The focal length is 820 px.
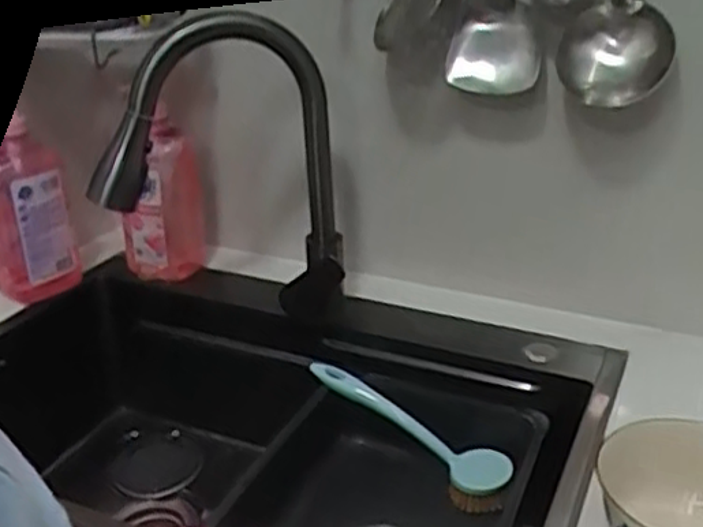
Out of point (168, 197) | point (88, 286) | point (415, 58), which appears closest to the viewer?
point (415, 58)

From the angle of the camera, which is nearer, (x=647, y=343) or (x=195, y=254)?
(x=647, y=343)

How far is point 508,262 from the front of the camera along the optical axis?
0.952 metres

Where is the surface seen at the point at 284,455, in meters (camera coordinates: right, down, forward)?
(-0.080, 0.229, 0.978)

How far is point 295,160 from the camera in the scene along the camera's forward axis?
859 mm

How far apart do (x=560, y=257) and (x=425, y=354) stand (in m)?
0.184

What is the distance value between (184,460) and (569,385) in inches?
18.84

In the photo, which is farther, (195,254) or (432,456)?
(195,254)

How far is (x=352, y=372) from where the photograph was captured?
34.49 inches

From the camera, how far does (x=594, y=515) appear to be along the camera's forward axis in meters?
0.602

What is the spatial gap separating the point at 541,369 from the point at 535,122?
0.239m

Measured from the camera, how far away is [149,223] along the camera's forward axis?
95.7cm

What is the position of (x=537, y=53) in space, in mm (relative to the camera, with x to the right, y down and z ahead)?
(149, -168, 661)

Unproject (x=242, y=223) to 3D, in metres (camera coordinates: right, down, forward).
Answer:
(-0.134, -0.049, 1.004)

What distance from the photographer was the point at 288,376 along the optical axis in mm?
937

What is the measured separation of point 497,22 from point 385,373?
37.9 cm

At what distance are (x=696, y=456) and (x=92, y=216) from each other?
0.813m

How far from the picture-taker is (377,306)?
0.941 m

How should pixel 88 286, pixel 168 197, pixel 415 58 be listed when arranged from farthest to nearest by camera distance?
pixel 88 286, pixel 168 197, pixel 415 58

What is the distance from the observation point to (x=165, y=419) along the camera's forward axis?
1.039m

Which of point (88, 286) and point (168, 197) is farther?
point (88, 286)

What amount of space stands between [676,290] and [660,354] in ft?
0.326

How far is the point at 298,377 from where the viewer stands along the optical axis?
36.57 inches
